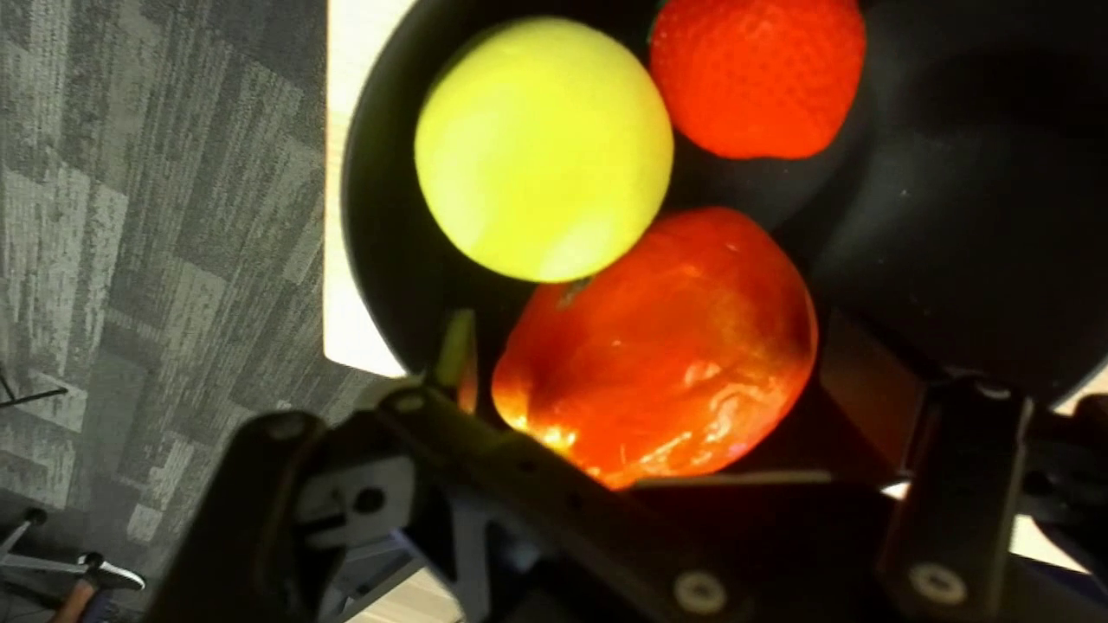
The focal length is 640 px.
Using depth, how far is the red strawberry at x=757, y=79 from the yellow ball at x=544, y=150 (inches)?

1.8

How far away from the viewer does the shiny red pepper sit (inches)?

5.6

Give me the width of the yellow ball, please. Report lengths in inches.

2.2

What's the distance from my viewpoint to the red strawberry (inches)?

5.1

